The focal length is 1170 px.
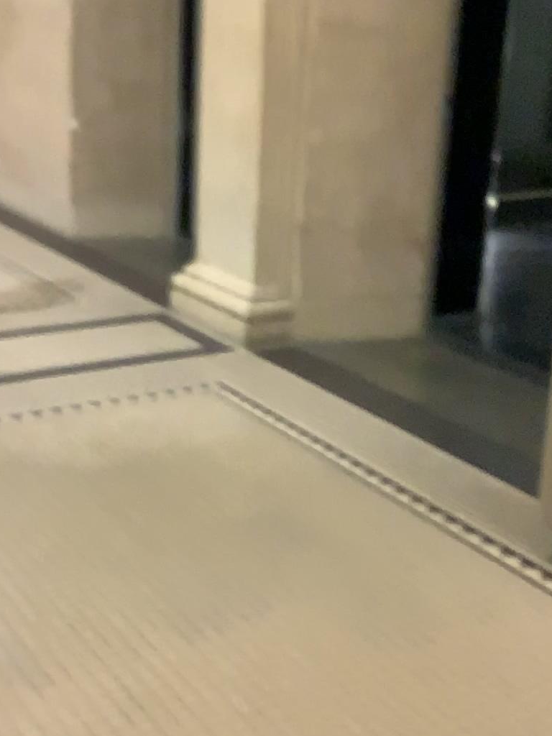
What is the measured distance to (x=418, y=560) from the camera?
3.29 m

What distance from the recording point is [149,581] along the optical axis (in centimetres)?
309

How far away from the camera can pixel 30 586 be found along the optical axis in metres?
3.03

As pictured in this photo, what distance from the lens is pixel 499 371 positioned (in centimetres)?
501

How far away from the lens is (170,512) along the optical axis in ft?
11.6

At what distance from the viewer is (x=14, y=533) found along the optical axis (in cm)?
332

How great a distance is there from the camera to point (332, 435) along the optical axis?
417cm

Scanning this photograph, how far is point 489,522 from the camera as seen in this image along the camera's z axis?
11.6 ft

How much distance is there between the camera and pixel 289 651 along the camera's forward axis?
280 cm
